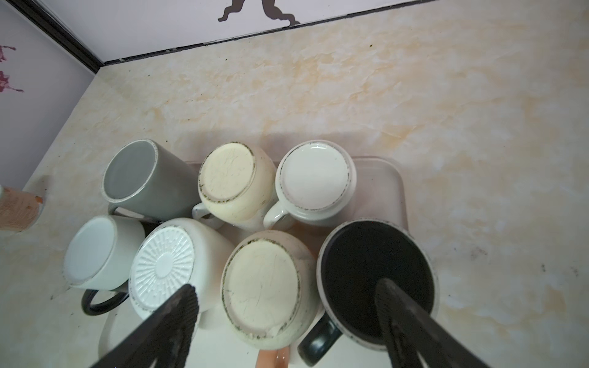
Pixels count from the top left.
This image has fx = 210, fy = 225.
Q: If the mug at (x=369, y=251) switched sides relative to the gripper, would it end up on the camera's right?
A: No.
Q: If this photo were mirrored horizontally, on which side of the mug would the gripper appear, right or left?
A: Right.
